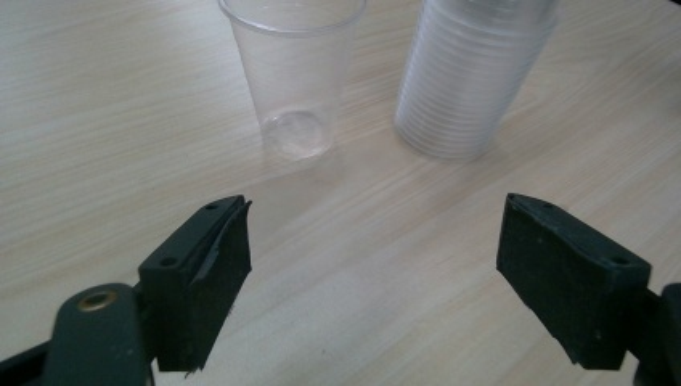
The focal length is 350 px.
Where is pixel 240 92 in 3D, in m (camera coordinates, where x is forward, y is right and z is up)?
(0.261, -0.075, 0.076)

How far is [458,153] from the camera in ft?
0.755

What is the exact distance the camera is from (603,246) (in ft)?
0.233

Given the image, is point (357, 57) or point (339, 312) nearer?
point (339, 312)

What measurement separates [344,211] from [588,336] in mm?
147

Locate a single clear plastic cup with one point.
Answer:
[293,76]

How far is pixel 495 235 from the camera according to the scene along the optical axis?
0.206m

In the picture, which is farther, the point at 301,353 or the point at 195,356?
the point at 301,353

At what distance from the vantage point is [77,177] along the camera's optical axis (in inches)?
8.05

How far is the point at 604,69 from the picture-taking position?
32.4 centimetres

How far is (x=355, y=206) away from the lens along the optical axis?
0.210 m

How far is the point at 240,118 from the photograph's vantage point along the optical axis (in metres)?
0.245

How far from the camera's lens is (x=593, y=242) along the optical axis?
0.239 ft

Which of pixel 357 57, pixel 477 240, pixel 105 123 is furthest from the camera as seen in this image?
pixel 357 57

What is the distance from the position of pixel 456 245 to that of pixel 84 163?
0.750 feet

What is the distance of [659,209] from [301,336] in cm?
24.5

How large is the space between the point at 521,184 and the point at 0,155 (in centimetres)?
32.7

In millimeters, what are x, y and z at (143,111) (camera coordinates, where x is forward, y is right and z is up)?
(241, -137, 57)
